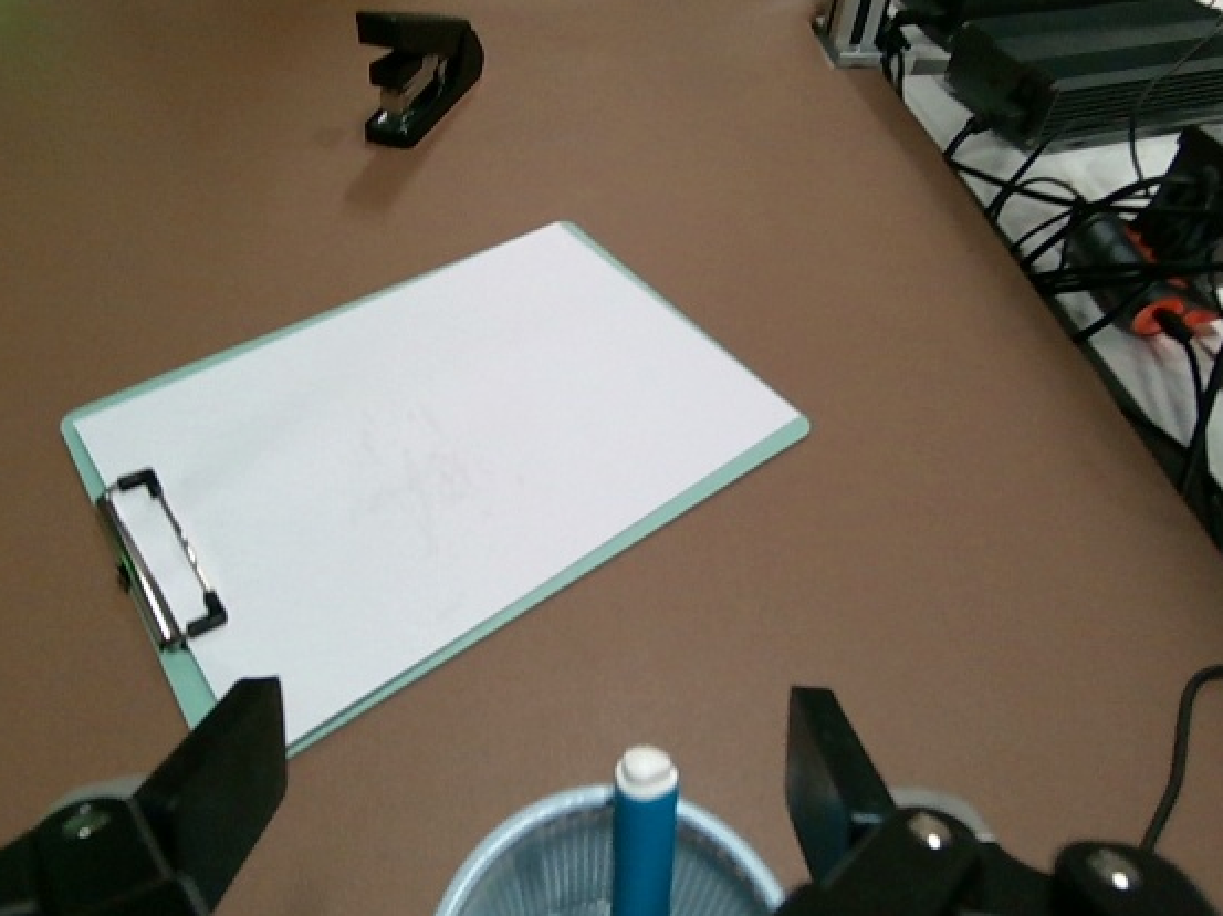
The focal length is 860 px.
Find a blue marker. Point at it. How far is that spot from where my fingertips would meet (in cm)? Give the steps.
Where the fingertips would meet: pixel (543, 704), depth ≈ 16.4 cm
Blue marker: pixel (646, 775), depth ≈ 19.6 cm
Forward = object depth − fingertip depth = 19.6 − 16.4 = 3.2 cm
Right of the fingertips ≈ 2.2 cm
Down from the fingertips ≈ 2.8 cm
Distance = √(forward² + right² + down²) = √(3.2² + 2.2² + 2.8²) = 4.8 cm
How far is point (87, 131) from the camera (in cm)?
60.9
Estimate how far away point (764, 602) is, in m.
0.37
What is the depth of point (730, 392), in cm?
45.5
